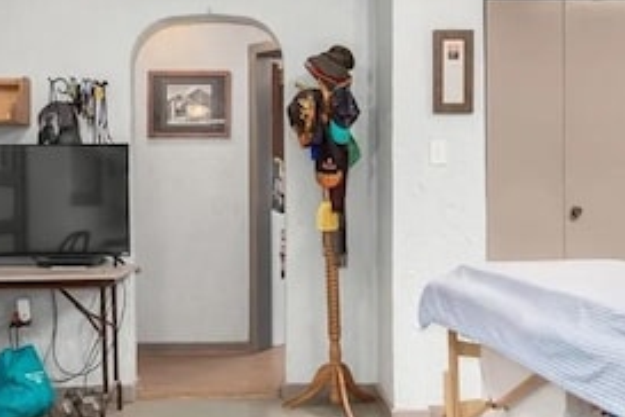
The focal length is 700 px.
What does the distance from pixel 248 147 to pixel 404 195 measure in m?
2.00

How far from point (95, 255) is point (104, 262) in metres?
0.07

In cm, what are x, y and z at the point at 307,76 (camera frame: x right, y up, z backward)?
(-4, 74, -394)

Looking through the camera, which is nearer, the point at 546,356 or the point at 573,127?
the point at 546,356

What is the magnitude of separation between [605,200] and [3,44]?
3.32 m

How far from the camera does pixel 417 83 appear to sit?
3.52 meters

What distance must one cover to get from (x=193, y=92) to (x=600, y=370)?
4.20 m

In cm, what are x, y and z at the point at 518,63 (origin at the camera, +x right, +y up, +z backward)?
(102, 73, -359)

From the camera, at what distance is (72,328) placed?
3.85 m

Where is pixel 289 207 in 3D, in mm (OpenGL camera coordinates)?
(-139, 9, -3941)

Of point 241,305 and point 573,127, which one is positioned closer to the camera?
point 573,127

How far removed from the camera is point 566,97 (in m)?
3.62

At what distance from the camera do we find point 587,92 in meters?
3.62

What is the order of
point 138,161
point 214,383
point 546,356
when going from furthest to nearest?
point 138,161 → point 214,383 → point 546,356

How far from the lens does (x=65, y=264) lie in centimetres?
366

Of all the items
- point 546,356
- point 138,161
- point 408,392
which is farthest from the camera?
point 138,161

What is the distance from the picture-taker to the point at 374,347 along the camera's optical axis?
396 cm

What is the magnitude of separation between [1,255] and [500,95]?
2719 millimetres

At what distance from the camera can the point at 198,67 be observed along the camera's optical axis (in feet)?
17.1

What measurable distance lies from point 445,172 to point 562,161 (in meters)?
0.60

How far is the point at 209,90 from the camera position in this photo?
5237mm

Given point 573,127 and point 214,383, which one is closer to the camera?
point 573,127

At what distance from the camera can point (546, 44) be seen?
361 centimetres
